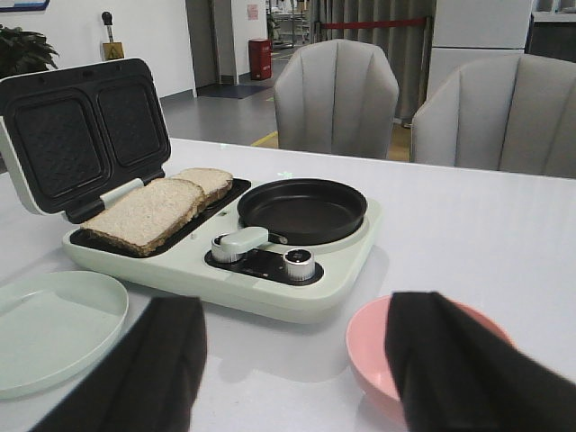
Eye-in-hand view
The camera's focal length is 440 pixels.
depth separation the surface at <22, 366> to the surface at <93, 113> = 17.6 centimetres
farther item, the surface at <145, 177> vs the surface at <299, 126> = the surface at <299, 126>
range offset the surface at <524, 103> behind the surface at <16, 237> = 54.2 centimetres
the surface at <124, 101> distance to camera = 64.4 centimetres
the surface at <524, 103> distance from the surface at <145, 177> = 104.2 centimetres
the surface at <16, 237> to the surface at <93, 113> straight line = 23.7 centimetres
